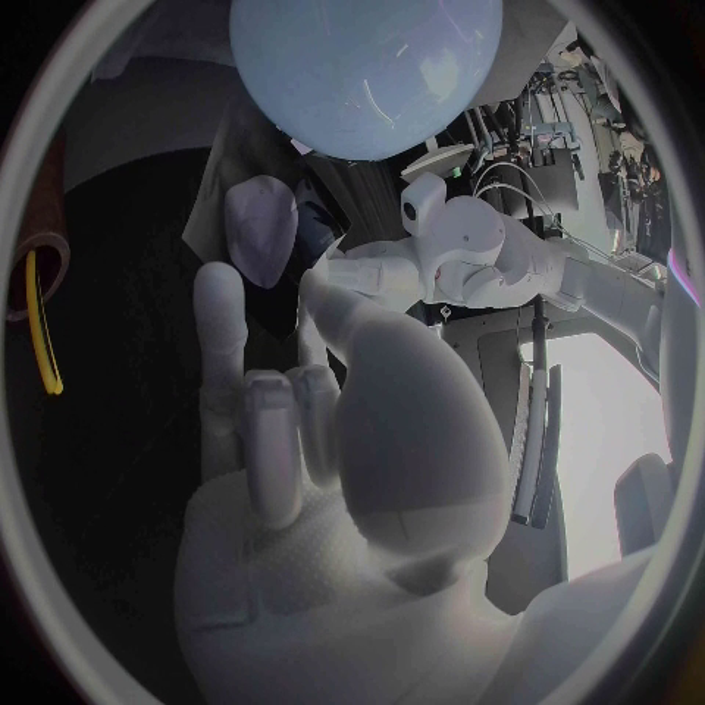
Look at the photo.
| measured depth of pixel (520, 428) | 0.397m |
